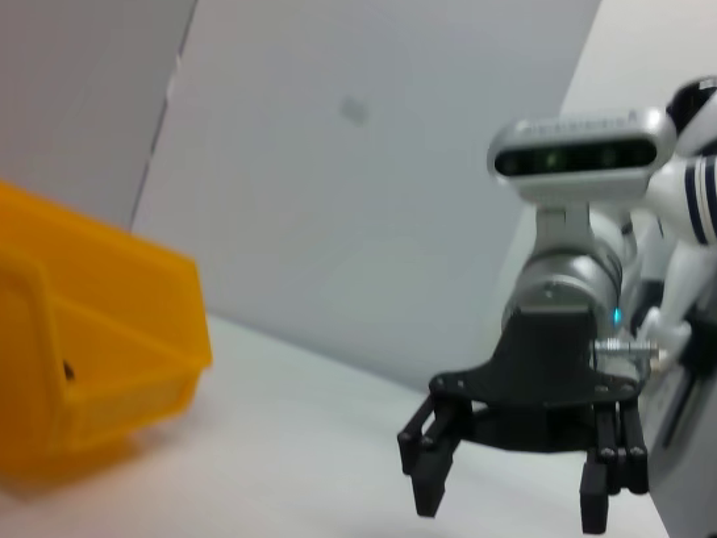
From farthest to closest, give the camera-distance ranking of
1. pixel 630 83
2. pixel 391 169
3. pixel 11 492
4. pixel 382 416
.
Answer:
1. pixel 630 83
2. pixel 391 169
3. pixel 382 416
4. pixel 11 492

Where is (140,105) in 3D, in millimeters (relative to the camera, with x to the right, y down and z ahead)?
(-216, -162, 797)

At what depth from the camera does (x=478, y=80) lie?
809mm

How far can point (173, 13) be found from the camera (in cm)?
79.9

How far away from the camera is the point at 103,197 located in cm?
79.3

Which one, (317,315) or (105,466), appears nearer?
(105,466)

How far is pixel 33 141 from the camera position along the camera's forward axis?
25.73 inches

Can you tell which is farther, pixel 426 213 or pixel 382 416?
pixel 426 213

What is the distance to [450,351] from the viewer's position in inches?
33.24

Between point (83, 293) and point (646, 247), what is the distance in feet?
5.922

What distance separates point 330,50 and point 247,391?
36.5cm

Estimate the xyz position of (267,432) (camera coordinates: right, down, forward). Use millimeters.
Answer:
(-68, 122, 598)

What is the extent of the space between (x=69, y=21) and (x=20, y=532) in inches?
16.62

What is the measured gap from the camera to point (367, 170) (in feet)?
2.733

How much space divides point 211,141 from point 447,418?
0.526 metres

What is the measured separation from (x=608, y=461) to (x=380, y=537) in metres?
0.178

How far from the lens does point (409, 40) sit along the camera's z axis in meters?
0.812

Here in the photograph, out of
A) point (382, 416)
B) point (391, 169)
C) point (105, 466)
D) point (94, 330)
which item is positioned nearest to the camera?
point (105, 466)

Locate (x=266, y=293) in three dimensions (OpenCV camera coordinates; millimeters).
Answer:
(-100, 27, 864)

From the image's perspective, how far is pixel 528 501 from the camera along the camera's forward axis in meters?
0.626

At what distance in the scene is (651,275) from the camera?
6.749 ft

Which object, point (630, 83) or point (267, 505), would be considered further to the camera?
point (630, 83)

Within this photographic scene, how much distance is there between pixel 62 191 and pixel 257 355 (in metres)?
0.234
